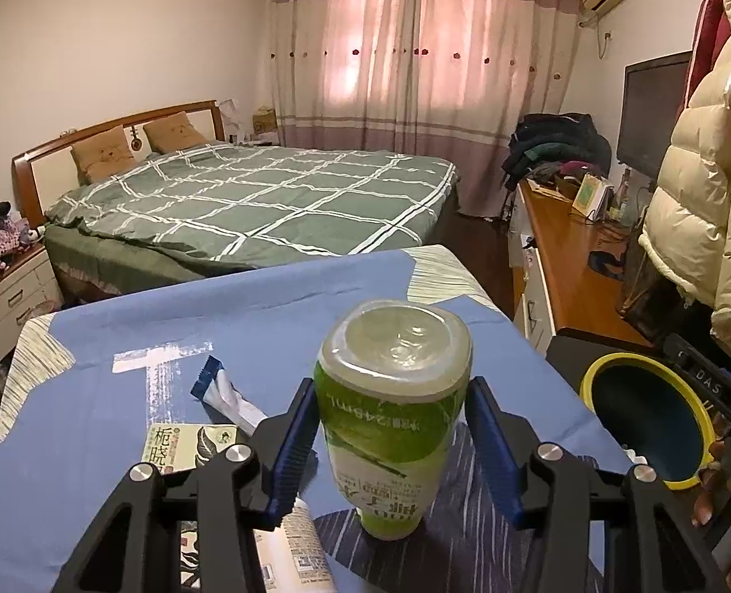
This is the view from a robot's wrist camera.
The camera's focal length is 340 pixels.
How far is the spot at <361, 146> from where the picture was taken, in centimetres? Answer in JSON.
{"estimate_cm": 315.2}
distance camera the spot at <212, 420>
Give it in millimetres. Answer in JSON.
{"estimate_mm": 261}
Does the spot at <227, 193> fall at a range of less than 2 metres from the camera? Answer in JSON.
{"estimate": true}
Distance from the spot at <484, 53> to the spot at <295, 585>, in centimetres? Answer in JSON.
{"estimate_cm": 338.3}
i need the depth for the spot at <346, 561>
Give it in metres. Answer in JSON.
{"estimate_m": 0.171}
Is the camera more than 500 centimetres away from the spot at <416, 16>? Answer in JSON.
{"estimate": false}
